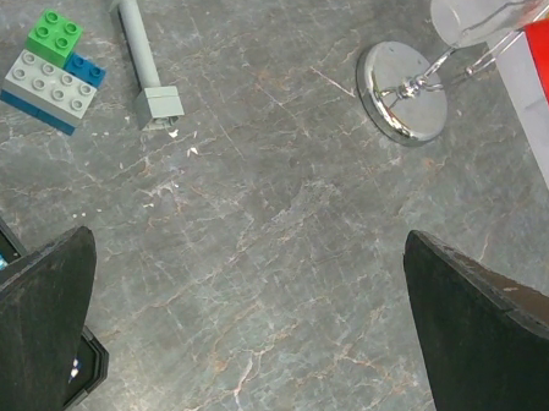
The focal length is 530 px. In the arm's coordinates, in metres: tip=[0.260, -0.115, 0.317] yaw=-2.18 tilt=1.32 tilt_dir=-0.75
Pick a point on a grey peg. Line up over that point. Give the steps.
Grey peg: pixel (157, 104)
Going straight down, the gripper lands at: (56, 340)
Error right in the image ≈ 0.052 m
Error up in the image ≈ 0.200 m
Image right, in the arm's axes = (cos(yaw), sin(yaw)) = (cos(-2.18), sin(-2.18)) = (-0.572, -0.820)
Image up, in the arm's axes = (-sin(yaw), cos(yaw)) = (0.820, -0.572)
Move = error right × image right + error up × image up = 0.052 × (-0.572, -0.820) + 0.200 × (0.820, -0.572) = (0.134, -0.157) m
New position = tip + move = (0.260, -0.115) + (0.134, -0.157) = (0.394, -0.272) m
Length of the move = √(0.134² + (-0.157)²) = 0.206 m
Lined up before the move (within 0.02 m)? 0.206 ≥ 0.02, so no
